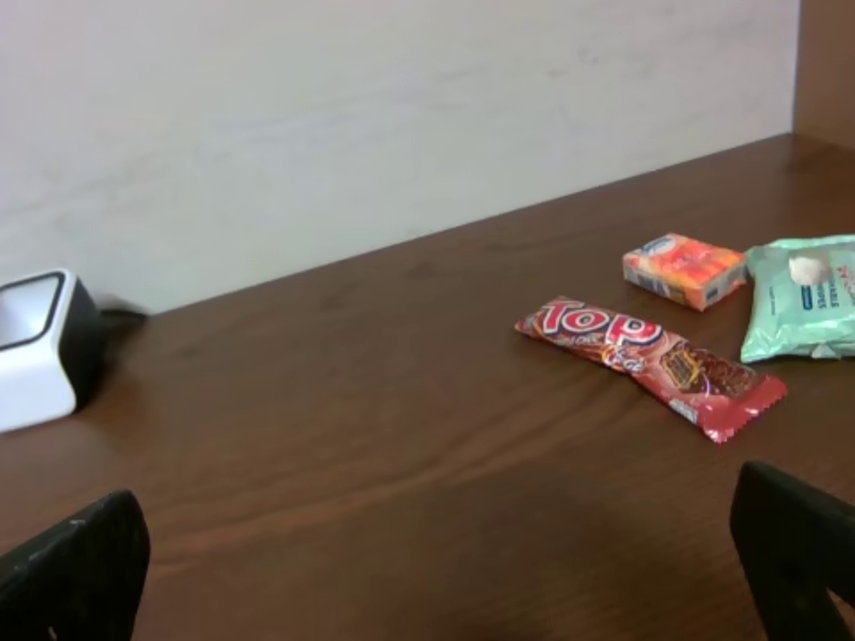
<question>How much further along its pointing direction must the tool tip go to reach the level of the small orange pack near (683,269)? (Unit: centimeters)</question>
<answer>Still 31.5 centimeters.</answer>
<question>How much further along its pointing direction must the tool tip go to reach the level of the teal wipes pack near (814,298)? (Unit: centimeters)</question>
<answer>Still 24.1 centimeters.</answer>
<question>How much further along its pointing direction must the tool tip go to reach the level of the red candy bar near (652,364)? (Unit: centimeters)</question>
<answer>Still 23.0 centimeters.</answer>
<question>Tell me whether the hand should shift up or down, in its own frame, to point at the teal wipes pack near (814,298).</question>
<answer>Go down.</answer>
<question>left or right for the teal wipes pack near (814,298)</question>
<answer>Easy: right.</answer>
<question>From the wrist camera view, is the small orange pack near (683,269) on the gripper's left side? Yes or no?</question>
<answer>no</answer>
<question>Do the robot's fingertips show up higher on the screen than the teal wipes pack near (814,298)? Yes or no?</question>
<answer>No.</answer>
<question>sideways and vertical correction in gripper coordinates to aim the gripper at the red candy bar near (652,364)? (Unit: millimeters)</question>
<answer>The gripper should go 135 millimeters right and 96 millimeters down.</answer>
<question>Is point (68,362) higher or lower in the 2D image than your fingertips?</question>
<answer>Point (68,362) is higher in the 2D image.</answer>
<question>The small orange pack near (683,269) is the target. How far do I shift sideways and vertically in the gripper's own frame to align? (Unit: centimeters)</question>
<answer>Move 18.3 centimeters right and 6.7 centimeters down.</answer>
